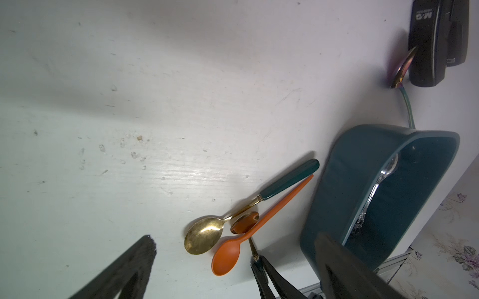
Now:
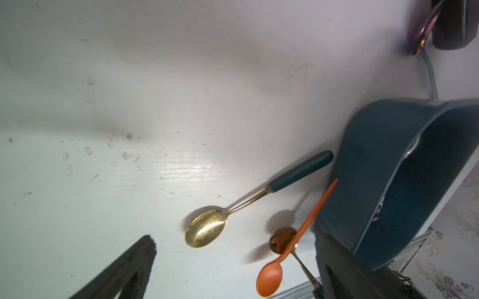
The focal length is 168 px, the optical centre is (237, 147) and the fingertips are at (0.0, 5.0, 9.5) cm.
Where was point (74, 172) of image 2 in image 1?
[86, 166]
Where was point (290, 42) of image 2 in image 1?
[286, 69]
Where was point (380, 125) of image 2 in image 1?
[361, 147]
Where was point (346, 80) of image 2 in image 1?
[333, 105]
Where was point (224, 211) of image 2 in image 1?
[220, 219]
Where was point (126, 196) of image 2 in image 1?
[129, 192]
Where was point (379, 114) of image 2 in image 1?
[360, 136]
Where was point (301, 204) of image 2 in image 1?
[290, 215]
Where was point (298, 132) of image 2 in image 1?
[289, 146]
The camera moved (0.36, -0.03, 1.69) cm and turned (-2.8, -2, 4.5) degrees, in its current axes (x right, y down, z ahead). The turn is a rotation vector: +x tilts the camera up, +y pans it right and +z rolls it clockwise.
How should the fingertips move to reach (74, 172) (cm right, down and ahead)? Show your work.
Same point in image 1: (86, 166)
Lens distortion: small
Without the rotation = (86, 166) rotated by (2.8, 2, -4.5) degrees = (99, 168)
Parallax in x = 99 − 74 = 25 px
Pixels from centre = 99 − 237 = -138 px
Depth = (focal length × move right − pixels from centre × move ahead) ÷ parallax = (168 × 0.36 − (-138) × 1.69) ÷ 25 = (60.48 − (-233.22)) ÷ 25 = 293.7 ÷ 25 = 11.7 cm
Right of the camera = (x − centre x) × depth ÷ focal length = (74 − 237) × 11.7 ÷ 168 = -11.4 cm
Down from the camera = (y − centre y) × depth ÷ focal length = (172 − 147) × 11.7 ÷ 168 = 1.7 cm
From the fingertips = (right, down, depth) − fingertips = (-11.4, 1.7, 11.7) − (0.0, 5.0, 9.5) = (-11.4, -3.3, 2.2) cm
If I closed now, would that point be between the fingertips? no
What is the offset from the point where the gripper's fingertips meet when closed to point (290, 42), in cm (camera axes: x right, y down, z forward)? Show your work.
Same point in image 1: (286, 69)
Lens distortion: small
Without the rotation = (286, 69) rotated by (2.8, 2, -4.5) degrees = (287, 54)
Parallax in y = 54 − 42 = 12 px
Pixels from centre = 54 − 147 = -93 px
Depth = (focal length × move down − pixels from centre × move ahead) ÷ parallax = (168 × (-0.03) − (-93) × 1.69) ÷ 12 = (-5.04 − (-157.17)) ÷ 12 = 152.13 ÷ 12 = 12.7 cm
Right of the camera ≈ 4.0 cm
Down from the camera ≈ -7.5 cm
From the fingertips = (right, down, depth) − fingertips = (4.0, -7.5, 12.7) − (0.0, 5.0, 9.5) = (4.0, -12.5, 3.2) cm
If I closed now, would that point be between the fingertips? no
